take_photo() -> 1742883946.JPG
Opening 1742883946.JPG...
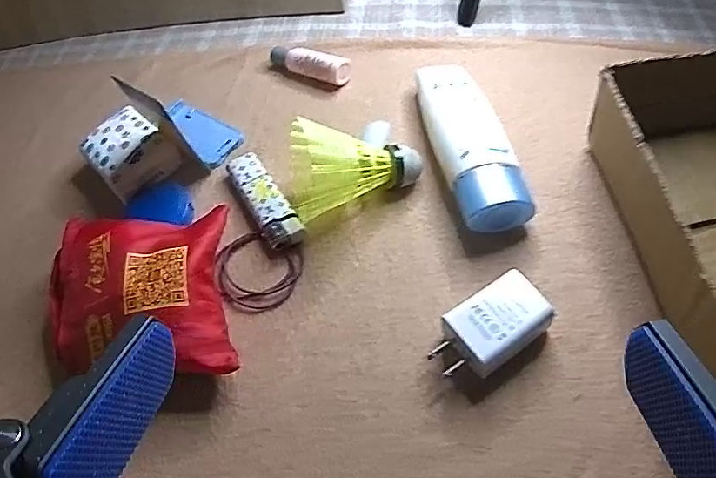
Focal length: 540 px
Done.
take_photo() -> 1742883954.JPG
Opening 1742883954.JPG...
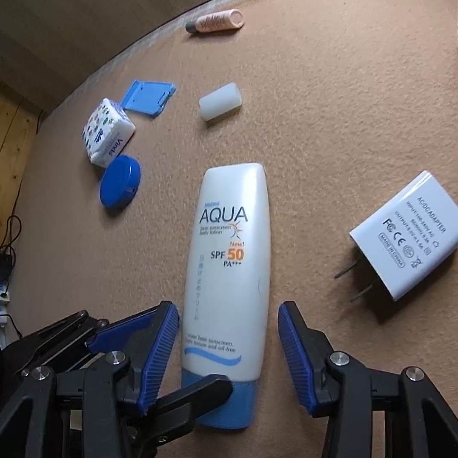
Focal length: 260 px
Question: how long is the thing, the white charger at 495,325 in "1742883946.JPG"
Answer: around 52 millimeters

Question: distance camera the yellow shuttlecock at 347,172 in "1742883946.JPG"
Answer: around 303 millimeters

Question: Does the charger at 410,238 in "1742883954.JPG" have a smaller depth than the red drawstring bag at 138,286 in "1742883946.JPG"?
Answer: yes

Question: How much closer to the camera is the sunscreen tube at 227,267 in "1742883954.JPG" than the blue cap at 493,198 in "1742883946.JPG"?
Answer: 171 millimeters

